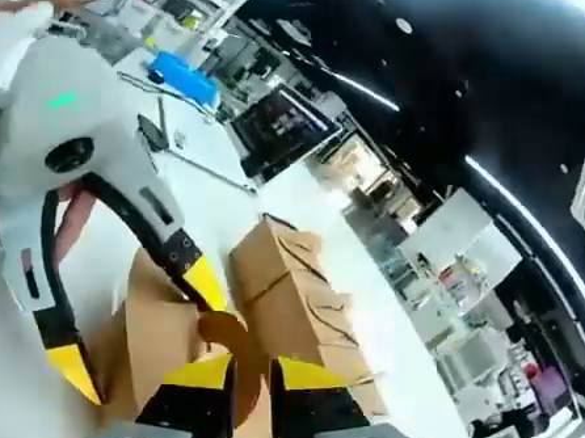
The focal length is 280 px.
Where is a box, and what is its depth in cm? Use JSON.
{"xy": [276, 249], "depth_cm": 34.0}
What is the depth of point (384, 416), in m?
0.222
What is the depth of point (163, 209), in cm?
15.9
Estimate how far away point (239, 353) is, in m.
0.136
